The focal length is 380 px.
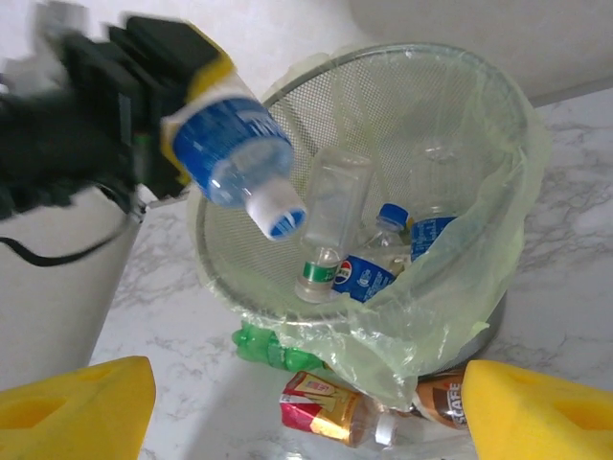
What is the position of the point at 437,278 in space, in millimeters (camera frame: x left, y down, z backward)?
(-69, 24, -198)

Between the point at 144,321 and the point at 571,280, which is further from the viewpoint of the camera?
the point at 144,321

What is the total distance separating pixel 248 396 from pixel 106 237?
1.890 feet

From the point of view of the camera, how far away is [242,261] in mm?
333

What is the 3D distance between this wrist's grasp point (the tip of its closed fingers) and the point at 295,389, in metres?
0.38

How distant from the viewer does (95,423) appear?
7.0 centimetres

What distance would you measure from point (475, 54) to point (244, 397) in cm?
49.6

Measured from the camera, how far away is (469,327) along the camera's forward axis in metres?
0.25

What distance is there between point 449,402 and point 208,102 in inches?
13.79

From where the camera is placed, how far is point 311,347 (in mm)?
227

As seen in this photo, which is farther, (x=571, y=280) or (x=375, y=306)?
(x=571, y=280)

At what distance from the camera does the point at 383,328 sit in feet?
0.66

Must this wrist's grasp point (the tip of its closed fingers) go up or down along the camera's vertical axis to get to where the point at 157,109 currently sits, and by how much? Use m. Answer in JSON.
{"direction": "up", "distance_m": 0.102}

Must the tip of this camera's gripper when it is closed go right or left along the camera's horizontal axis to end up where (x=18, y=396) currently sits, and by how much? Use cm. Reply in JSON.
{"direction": "left", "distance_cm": 5.5}

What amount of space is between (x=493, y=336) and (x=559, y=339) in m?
0.07

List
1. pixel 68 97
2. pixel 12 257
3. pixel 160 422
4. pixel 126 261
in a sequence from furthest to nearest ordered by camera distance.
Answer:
pixel 126 261
pixel 12 257
pixel 160 422
pixel 68 97

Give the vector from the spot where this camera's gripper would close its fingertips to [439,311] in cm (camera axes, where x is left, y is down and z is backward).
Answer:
(-7.4, 0.8, -11.9)

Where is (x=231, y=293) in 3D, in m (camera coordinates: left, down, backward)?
(0.053, 0.043, -0.268)

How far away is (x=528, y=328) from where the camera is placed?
422 millimetres

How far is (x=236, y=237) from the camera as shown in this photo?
13.67 inches

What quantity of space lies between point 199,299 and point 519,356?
1.647ft

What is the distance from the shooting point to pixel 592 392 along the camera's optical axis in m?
0.07

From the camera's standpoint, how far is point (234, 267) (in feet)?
0.99

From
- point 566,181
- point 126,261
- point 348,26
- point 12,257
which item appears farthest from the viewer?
point 126,261

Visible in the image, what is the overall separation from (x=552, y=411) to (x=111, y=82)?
212 mm

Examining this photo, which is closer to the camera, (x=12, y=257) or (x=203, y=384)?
(x=203, y=384)

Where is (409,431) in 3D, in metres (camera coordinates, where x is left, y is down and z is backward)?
(-0.116, 0.223, -0.420)
